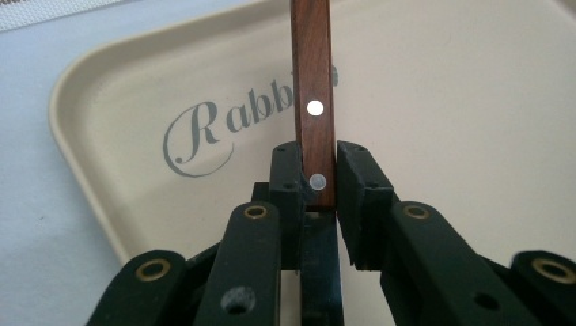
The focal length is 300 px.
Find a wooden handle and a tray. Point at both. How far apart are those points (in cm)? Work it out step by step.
Wooden handle: pixel (309, 93), depth ≈ 9.8 cm
Tray: pixel (173, 110), depth ≈ 12.9 cm
Difference in the image plane ≈ 5.7 cm
Depth difference = 12.9 - 9.8 = 3.1 cm
Straight-line distance = sqrt(difference in the image plane^2 + depth difference^2) = sqrt(5.7^2 + 3.1^2) = 6.5 cm
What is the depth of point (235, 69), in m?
0.14
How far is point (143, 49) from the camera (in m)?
0.13
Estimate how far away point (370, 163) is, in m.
0.09
